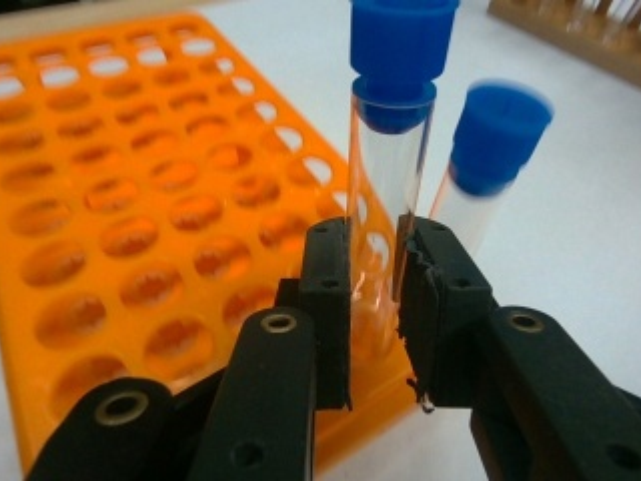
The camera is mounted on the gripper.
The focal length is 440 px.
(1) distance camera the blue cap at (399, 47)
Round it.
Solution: 0.06 m
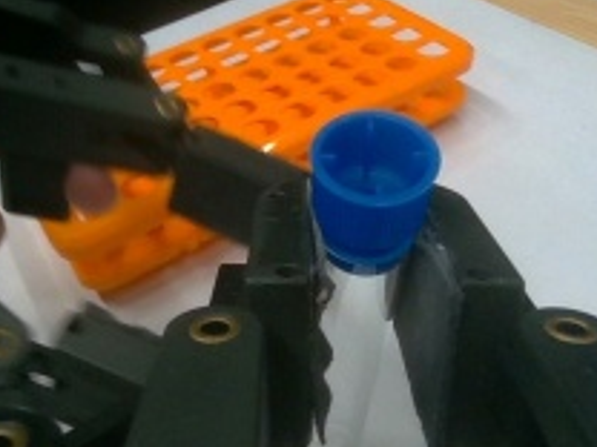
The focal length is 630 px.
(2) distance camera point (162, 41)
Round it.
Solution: 0.48 m
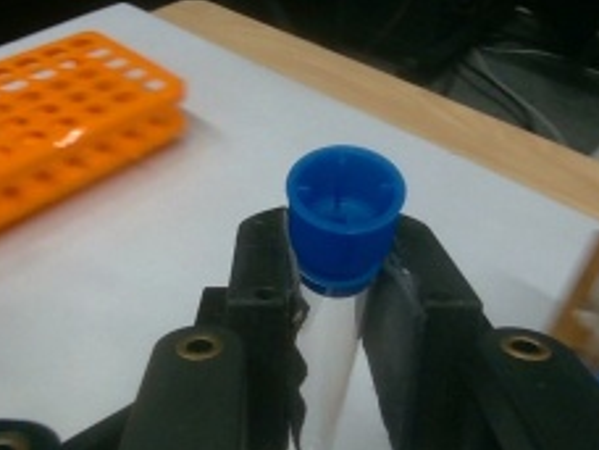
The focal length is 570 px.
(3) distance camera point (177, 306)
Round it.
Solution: 0.31 m
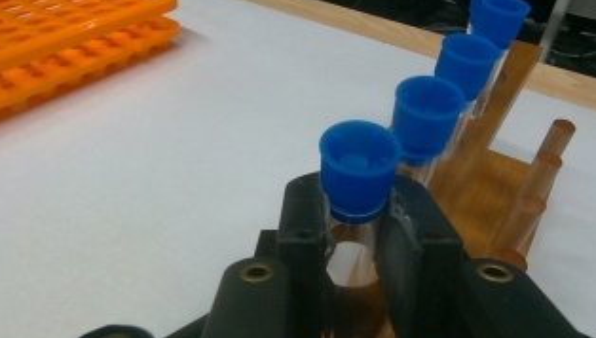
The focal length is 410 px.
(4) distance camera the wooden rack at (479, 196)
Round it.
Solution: 0.22 m
